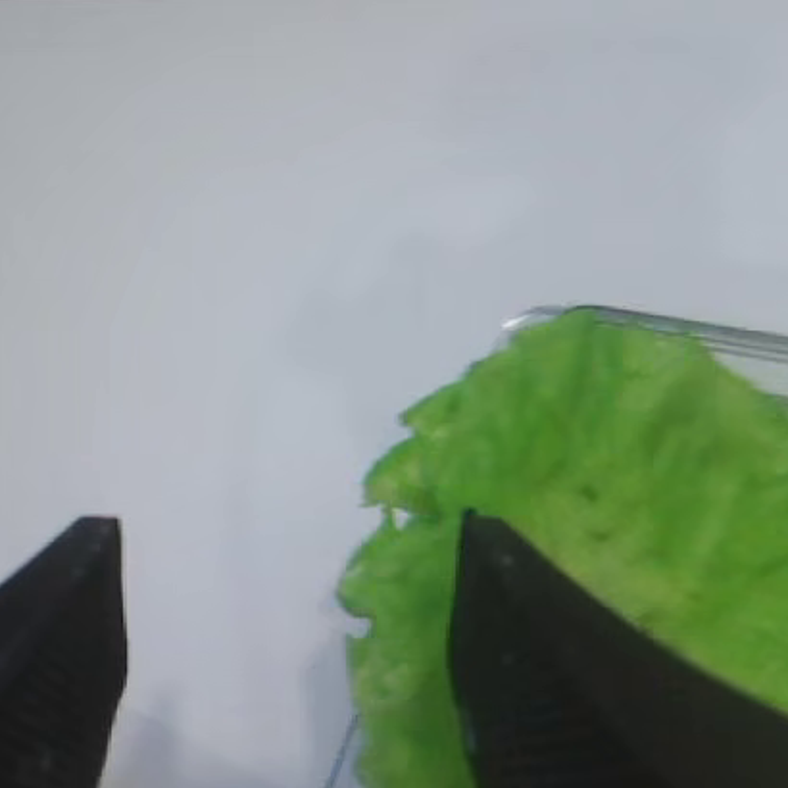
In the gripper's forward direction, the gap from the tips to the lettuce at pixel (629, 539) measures 2.3 in.
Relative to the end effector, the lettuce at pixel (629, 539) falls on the right.
